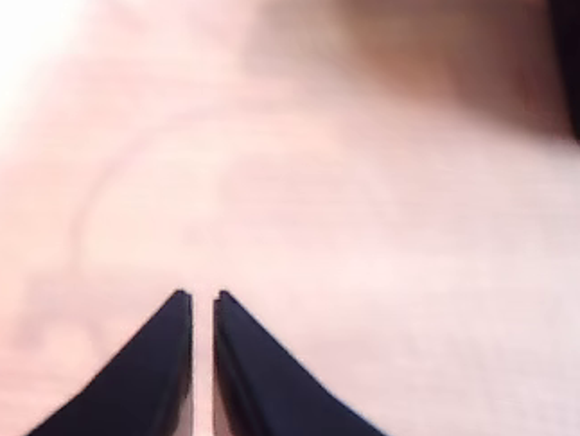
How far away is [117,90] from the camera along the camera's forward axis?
0.823 feet

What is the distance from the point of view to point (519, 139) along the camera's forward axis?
278mm

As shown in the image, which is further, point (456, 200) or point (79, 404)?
point (456, 200)

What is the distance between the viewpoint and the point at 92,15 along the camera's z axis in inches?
9.99

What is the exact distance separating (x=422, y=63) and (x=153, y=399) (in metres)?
0.204

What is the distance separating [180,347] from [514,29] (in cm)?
21.5

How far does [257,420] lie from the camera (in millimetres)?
92

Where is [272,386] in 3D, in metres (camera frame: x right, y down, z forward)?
(-0.002, 0.020, 0.100)

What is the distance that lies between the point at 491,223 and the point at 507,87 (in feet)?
0.156

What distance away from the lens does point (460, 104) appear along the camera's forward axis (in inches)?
10.87

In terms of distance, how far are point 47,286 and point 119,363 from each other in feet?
0.462

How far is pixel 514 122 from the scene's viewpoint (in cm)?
27.9

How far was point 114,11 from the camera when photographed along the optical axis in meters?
0.256

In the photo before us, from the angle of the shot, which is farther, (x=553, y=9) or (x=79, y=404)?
(x=553, y=9)

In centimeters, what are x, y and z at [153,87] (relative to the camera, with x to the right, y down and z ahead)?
(-4.3, -4.2, 25.4)

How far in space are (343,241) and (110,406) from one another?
0.170 metres

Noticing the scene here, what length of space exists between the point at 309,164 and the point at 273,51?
0.040m

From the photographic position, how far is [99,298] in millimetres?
238

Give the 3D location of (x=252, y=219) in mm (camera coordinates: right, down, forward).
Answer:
(-12, 1, 253)

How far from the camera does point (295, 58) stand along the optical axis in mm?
266

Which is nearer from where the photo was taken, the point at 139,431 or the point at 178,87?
the point at 139,431
